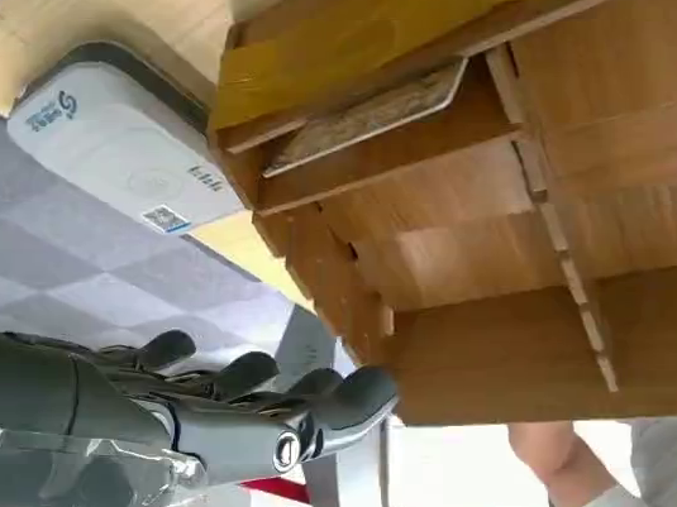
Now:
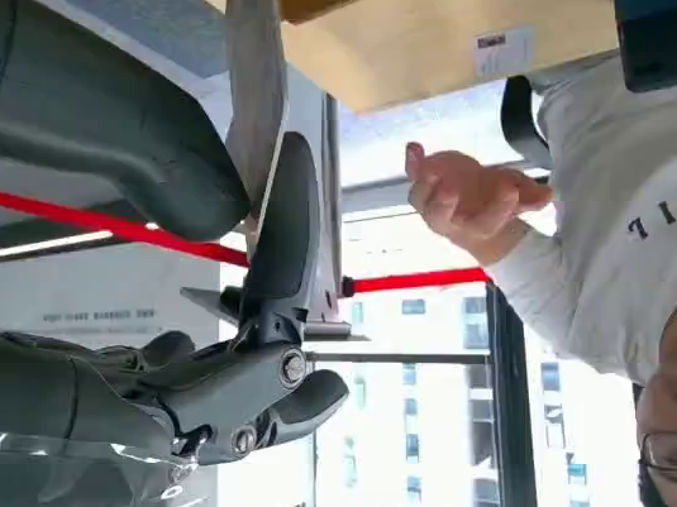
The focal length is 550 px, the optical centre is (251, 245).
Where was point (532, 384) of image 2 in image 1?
out of view
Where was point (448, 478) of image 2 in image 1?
out of view
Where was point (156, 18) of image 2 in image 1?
hidden
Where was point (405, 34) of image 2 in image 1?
hidden
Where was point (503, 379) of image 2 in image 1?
out of view
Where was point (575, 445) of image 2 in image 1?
out of view
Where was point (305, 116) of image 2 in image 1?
hidden
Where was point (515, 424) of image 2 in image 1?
out of view
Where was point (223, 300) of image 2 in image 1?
out of view
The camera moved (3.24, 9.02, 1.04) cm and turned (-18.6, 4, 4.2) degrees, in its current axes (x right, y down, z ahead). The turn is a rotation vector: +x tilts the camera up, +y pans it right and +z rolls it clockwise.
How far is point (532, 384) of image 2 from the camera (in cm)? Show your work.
Same point in image 1: out of view, so can't triangulate
Depth ≈ 319.7 cm
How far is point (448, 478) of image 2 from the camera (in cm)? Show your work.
Same point in image 1: out of view, so can't triangulate
Depth ≈ 337.9 cm
